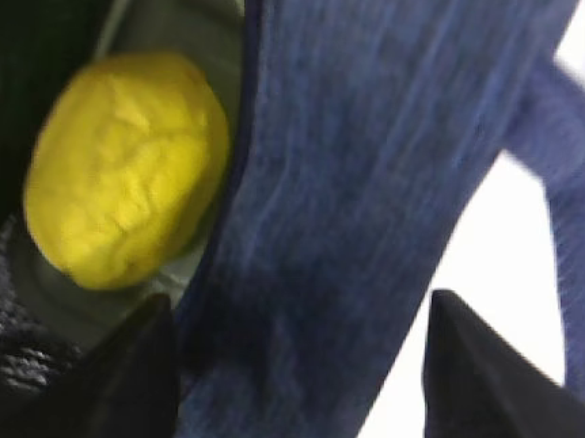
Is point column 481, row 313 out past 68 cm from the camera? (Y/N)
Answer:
N
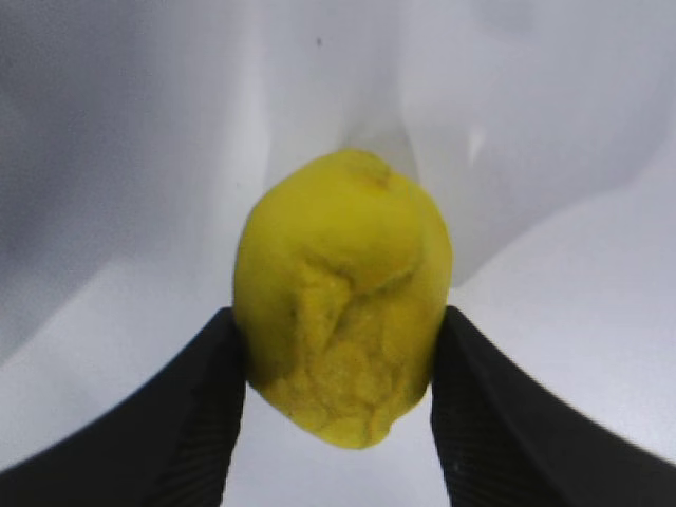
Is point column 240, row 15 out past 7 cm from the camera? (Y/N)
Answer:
Y
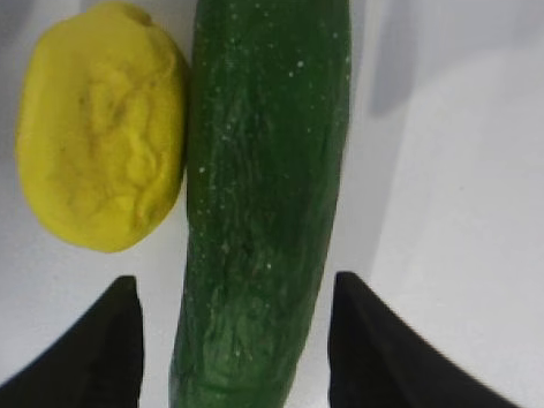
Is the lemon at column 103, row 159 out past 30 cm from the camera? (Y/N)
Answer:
N
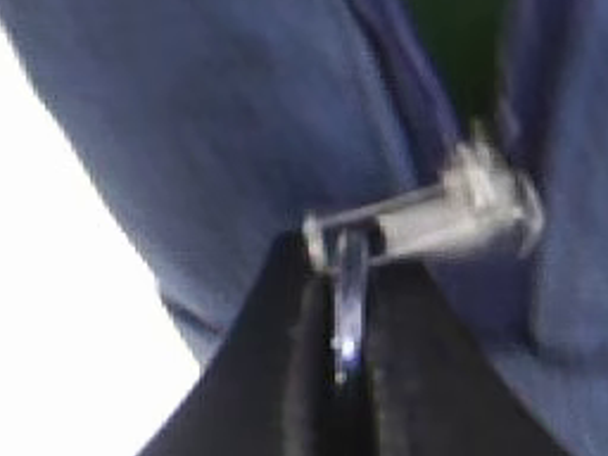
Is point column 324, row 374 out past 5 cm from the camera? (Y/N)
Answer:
Y
